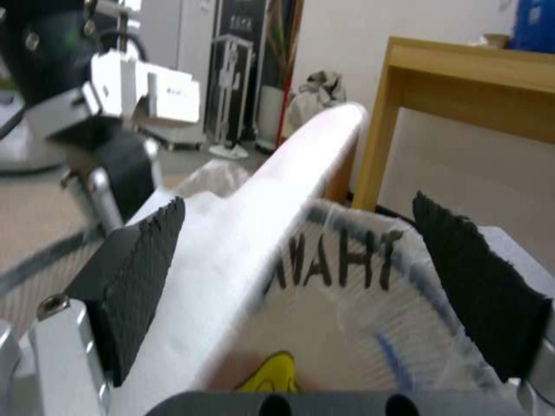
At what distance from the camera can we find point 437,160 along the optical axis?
1755 millimetres

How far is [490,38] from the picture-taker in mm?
1279

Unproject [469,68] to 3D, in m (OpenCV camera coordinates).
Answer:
(0.851, -0.467, 1.255)

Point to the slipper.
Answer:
(277, 231)

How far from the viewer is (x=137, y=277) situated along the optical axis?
0.260 feet

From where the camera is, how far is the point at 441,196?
67.33 inches

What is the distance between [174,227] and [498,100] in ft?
6.038

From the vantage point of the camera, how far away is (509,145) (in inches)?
60.85

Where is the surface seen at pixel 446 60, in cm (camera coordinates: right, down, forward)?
(77.5, -50.8, 129.6)

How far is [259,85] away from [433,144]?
1670mm

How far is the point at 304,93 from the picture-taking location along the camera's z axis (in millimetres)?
1650

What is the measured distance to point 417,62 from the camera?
4.463ft

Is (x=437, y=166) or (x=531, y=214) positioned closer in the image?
(x=531, y=214)

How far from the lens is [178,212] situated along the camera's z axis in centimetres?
11.3

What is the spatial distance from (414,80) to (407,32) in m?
0.286

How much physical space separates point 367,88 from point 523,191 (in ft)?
3.241

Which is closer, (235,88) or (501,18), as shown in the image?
(501,18)

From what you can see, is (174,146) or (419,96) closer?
(419,96)
